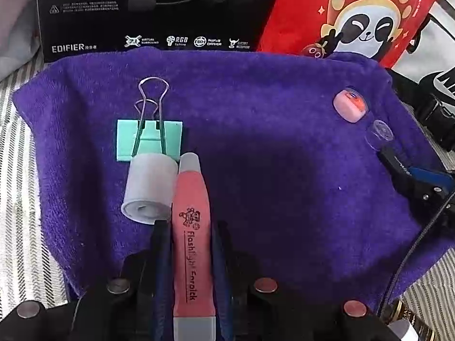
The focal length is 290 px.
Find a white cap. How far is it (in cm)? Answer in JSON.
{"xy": [149, 188], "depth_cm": 14.8}
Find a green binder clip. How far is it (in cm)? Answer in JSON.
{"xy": [150, 141], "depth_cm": 18.2}
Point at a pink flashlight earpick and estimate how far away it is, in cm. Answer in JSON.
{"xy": [192, 253], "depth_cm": 11.1}
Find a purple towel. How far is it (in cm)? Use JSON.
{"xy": [266, 157], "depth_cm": 21.1}
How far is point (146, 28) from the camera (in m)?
0.234
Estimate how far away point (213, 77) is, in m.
0.228
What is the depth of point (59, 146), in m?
0.148
